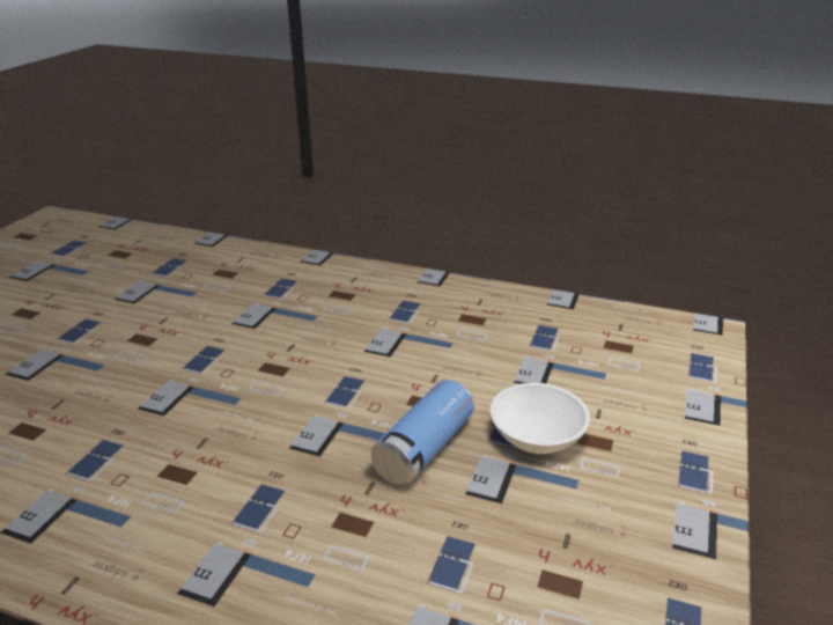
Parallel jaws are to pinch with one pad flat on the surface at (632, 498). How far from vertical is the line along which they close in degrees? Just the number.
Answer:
0
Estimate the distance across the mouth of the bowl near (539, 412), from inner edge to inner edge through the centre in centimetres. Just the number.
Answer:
10.0
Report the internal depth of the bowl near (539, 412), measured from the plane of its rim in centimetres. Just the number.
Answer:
2.6
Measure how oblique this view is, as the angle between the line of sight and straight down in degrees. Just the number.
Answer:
59
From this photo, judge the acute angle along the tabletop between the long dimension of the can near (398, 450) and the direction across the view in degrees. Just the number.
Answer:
58
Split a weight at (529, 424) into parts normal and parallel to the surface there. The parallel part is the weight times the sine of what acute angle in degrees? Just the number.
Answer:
0
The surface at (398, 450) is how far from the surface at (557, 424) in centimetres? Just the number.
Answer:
20.2
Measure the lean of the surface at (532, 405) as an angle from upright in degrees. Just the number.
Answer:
41
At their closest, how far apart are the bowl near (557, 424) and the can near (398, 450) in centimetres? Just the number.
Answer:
2.0
